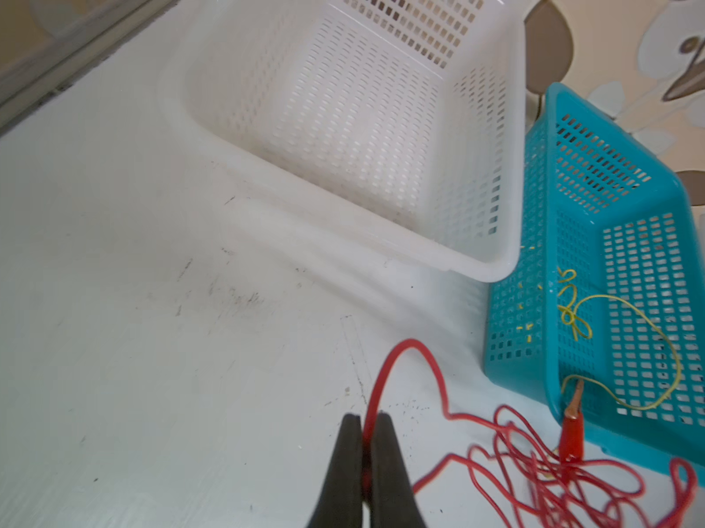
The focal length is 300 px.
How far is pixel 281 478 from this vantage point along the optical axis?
0.224 metres

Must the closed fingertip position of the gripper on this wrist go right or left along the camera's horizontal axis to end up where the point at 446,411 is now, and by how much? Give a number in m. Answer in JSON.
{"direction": "right", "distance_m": 0.087}

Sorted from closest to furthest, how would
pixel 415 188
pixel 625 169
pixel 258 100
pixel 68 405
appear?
pixel 68 405 < pixel 258 100 < pixel 415 188 < pixel 625 169

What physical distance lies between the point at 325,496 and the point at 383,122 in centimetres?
35.3

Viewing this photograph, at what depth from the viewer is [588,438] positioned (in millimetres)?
202

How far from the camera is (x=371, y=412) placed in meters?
0.196

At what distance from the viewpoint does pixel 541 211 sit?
27.2cm

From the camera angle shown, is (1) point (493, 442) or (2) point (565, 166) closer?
(1) point (493, 442)

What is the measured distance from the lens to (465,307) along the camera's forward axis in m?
0.322

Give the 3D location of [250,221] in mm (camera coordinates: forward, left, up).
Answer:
(269, 90, 36)

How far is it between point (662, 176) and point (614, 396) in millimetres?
284

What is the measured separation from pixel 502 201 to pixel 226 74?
233 millimetres

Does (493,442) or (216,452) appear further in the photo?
(493,442)

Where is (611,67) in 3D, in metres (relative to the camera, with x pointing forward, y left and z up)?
(0.375, -0.346, 0.246)

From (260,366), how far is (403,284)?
152mm

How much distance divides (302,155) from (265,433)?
0.773 ft

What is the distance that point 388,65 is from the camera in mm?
380

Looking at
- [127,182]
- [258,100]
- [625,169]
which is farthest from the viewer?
[625,169]

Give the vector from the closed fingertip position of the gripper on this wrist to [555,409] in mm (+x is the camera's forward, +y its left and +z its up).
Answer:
(104, -137, -44)

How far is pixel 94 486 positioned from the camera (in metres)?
0.191

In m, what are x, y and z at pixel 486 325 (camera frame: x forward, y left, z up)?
(0.325, -0.152, -0.065)

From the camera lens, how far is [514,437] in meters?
0.301

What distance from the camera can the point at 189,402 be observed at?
21.9cm

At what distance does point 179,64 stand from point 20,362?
0.197 metres

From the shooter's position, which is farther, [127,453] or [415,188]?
[415,188]

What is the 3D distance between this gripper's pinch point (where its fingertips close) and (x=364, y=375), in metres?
0.177

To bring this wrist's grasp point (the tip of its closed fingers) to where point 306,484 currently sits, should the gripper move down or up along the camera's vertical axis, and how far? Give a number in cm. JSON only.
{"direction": "down", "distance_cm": 10.7}
